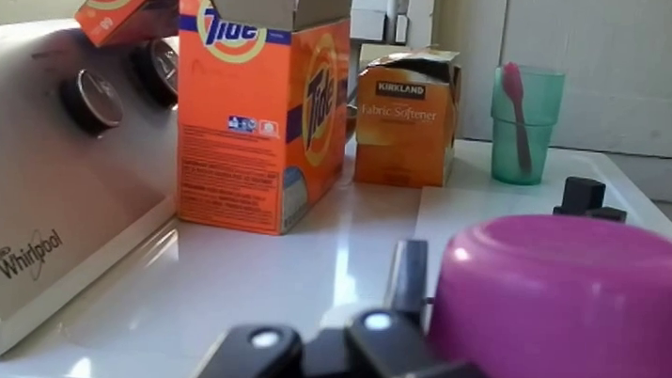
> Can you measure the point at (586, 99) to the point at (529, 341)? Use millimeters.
~1191 mm
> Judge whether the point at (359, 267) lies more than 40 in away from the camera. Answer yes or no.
no
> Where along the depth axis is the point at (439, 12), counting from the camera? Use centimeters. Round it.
~121 cm
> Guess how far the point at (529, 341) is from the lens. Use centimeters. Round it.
~12 cm
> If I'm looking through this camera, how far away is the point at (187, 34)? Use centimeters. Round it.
~60 cm
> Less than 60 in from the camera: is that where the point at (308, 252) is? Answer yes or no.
yes
